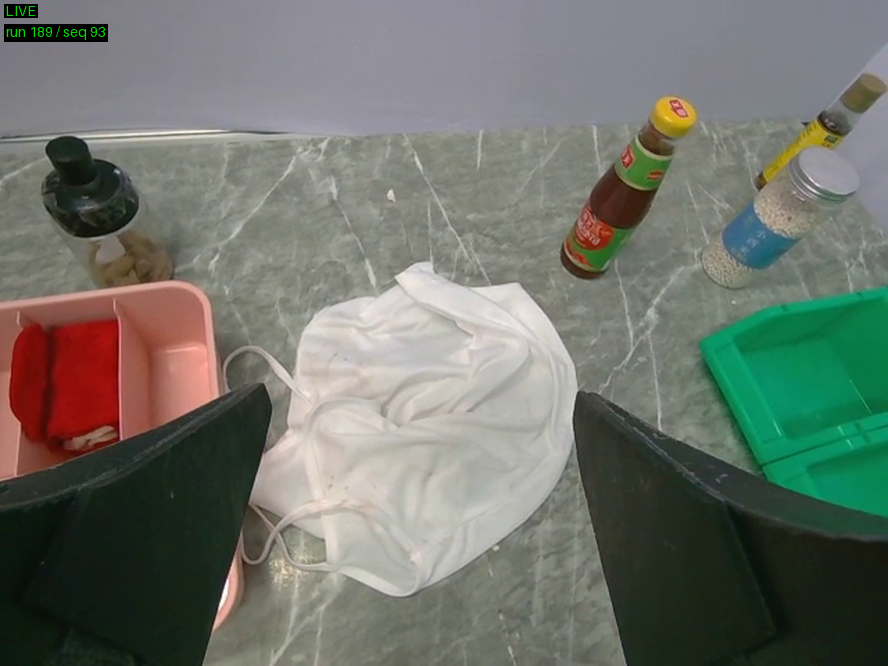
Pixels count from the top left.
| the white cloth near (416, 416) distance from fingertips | 0.293 m |
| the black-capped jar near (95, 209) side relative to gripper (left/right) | left |
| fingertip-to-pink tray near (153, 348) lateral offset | 0.231 m to the left |
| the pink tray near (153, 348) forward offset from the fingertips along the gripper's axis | 0.188 m |
